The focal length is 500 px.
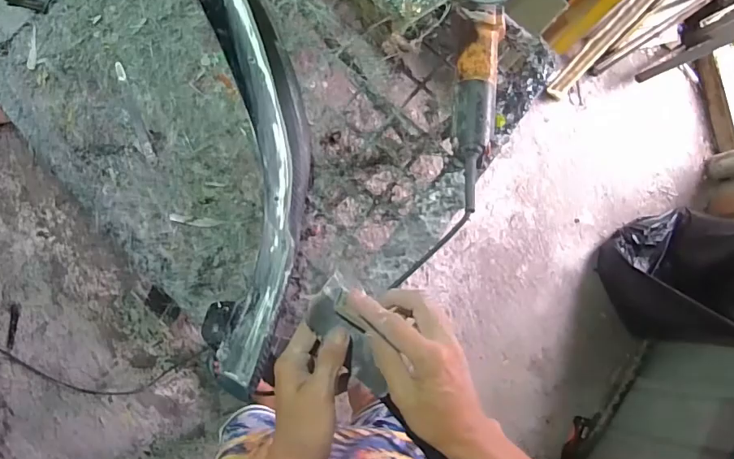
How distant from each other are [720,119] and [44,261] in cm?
279.5

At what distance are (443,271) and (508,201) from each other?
0.338 meters

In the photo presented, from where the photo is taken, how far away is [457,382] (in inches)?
14.60

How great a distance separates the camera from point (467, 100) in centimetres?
58.6

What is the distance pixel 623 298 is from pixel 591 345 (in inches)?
8.85

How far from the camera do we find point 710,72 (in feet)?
6.468

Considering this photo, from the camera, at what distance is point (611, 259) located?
66.83 inches

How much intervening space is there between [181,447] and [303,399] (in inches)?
44.65

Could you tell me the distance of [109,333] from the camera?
1.239m

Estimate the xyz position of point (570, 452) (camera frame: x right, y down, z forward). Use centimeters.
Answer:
(73.6, 83.2, 159.2)

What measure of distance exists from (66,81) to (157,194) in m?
0.205

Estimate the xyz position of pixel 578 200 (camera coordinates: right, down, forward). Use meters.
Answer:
(0.793, -0.099, 1.751)

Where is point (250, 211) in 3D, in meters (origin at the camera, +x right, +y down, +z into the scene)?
(-0.136, -0.020, 0.572)

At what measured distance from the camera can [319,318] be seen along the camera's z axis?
15.71 inches

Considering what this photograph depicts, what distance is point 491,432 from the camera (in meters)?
0.382

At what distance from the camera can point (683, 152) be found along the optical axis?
192.7cm

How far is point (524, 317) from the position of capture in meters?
1.603
